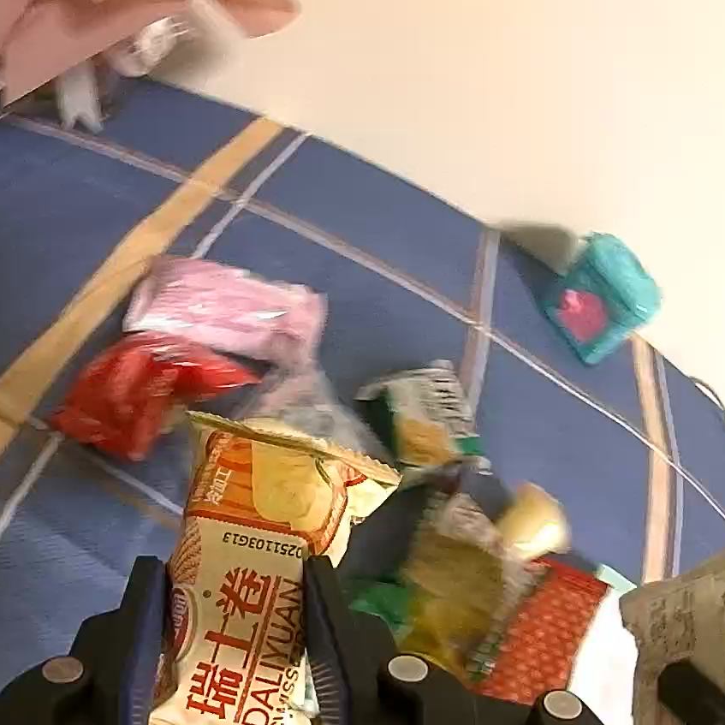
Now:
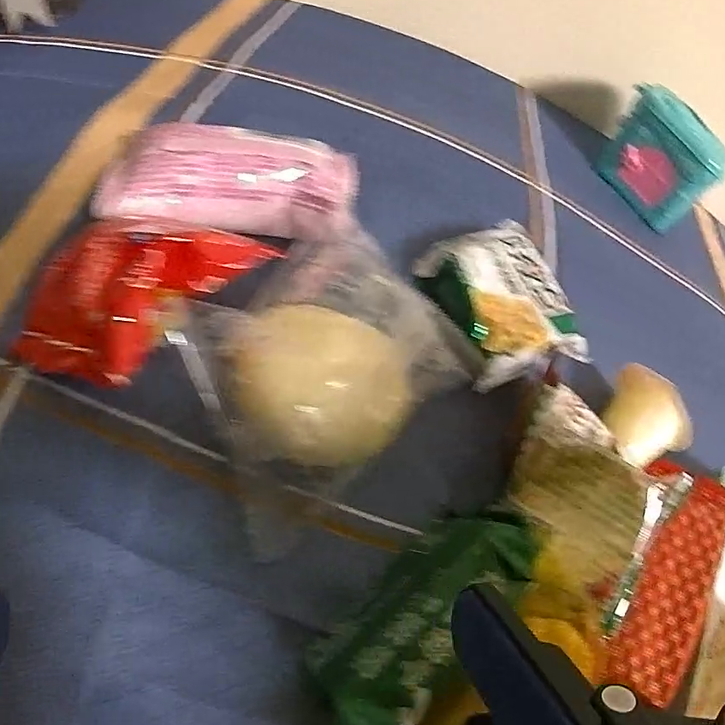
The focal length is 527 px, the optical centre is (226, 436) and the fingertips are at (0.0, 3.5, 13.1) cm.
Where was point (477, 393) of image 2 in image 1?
[394, 492]
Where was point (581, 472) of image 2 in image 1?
[464, 556]
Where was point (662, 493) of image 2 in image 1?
[533, 578]
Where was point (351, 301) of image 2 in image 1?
[300, 422]
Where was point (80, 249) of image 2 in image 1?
[116, 357]
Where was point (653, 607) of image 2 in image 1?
[521, 663]
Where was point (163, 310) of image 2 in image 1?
[171, 412]
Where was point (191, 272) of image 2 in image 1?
[193, 388]
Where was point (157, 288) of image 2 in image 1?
[169, 397]
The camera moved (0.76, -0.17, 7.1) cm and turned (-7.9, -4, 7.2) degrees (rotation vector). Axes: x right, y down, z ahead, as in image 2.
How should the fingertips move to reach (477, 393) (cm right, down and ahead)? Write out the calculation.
Match in image 1: (394, 492)
Lens distortion: too large to triangulate
Depth ≈ 19.5 cm
Right of the camera ≈ 10.1 cm
Down from the camera ≈ -1.8 cm
From the fingertips = (right, down, depth) - fingertips = (10.1, -1.8, 19.5) - (0.0, 3.5, 13.1) = (10.1, -5.3, 6.4) cm
Would the fingertips close on that exact spot? no
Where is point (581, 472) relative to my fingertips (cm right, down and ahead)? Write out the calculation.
Match in image 1: (464, 556)
Lens distortion: too large to triangulate
Depth ≈ 14.3 cm
Right of the camera ≈ 11.6 cm
Down from the camera ≈ 1.1 cm
From the fingertips = (right, down, depth) - fingertips = (11.6, 1.1, 14.3) - (0.0, 3.5, 13.1) = (11.6, -2.4, 1.2) cm
Would the fingertips close on that exact spot? no
